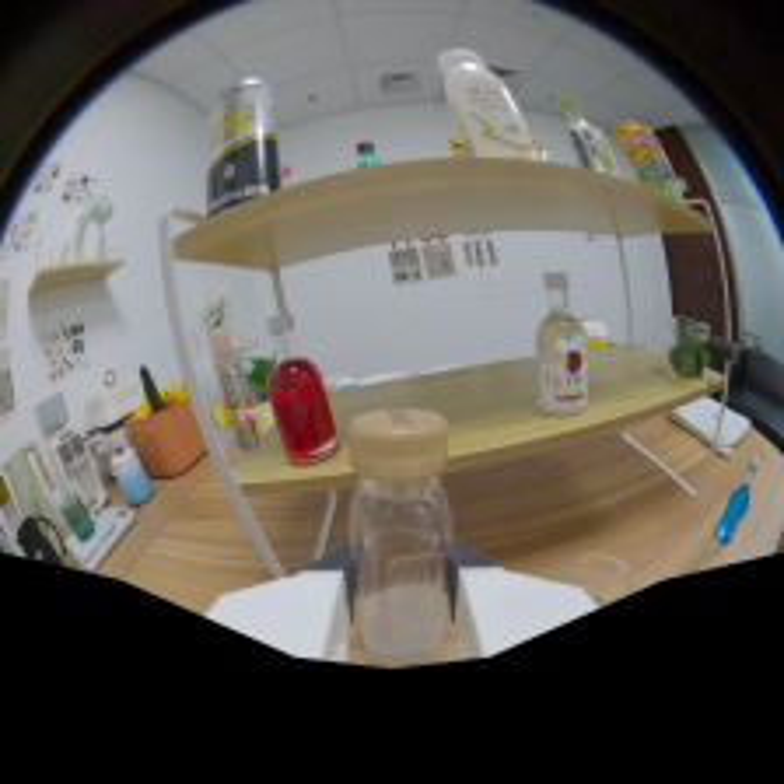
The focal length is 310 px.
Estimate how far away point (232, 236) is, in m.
0.154
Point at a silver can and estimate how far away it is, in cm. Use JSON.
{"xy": [232, 159], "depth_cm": 12.7}
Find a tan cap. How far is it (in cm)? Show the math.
Pixel: (397, 442)
Edge pixels: (351, 444), (446, 444)
Size in the image = 446 - 351 = 95 px
True size: about 2.9 cm
Distance = focal length * true size / size in the image = 310 * 2.9 / 95 = 9.5 cm
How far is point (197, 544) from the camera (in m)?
0.334
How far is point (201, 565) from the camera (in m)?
0.293
